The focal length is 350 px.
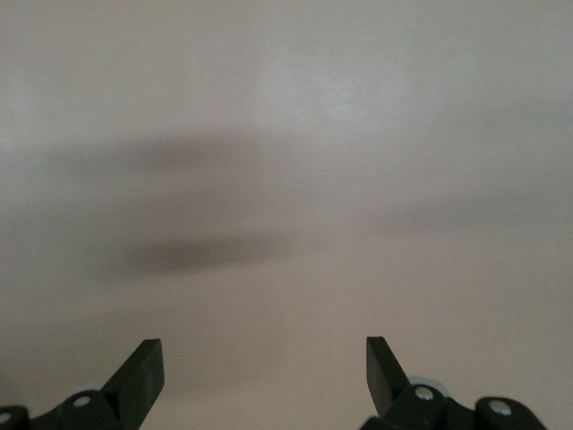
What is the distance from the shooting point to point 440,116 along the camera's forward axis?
33.8 cm

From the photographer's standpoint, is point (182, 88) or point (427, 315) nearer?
point (182, 88)

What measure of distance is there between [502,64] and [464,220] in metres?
0.158

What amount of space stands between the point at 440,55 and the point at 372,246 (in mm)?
197

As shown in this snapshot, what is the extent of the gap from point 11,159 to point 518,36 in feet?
1.592

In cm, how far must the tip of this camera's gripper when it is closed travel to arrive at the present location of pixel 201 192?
20.7

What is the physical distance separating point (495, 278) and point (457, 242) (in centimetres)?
6.8

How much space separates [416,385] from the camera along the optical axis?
109 mm

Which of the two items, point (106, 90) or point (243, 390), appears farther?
point (243, 390)

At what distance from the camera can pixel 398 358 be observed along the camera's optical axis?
0.407 m

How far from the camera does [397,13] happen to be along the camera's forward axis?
0.306m

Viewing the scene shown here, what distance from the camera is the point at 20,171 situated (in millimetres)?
318

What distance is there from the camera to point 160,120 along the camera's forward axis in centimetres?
31.6

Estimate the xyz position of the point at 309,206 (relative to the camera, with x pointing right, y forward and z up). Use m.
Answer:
(0.021, 0.354, 0.010)

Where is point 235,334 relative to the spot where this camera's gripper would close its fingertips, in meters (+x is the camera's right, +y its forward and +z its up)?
(-0.049, 0.222, -0.072)

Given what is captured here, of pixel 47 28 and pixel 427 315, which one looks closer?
pixel 47 28

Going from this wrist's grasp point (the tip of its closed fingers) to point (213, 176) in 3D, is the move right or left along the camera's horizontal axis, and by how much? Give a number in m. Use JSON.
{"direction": "left", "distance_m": 0.062}

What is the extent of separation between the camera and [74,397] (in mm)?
103

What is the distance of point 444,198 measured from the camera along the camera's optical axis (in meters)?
0.363

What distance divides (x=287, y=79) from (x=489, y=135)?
0.210m

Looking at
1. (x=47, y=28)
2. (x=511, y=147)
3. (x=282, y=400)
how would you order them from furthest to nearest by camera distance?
(x=282, y=400) → (x=511, y=147) → (x=47, y=28)

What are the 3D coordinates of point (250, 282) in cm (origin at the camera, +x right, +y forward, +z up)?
(-4.1, 36.9, -7.0)

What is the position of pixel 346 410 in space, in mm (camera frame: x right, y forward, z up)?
(71, 422, -238)

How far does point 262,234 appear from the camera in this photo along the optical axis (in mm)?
356

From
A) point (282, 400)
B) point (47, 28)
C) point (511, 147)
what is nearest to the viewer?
point (47, 28)

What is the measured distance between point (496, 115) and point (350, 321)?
0.862 feet

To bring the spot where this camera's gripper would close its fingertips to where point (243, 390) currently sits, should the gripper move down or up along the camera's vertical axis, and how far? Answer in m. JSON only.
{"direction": "down", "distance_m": 0.144}
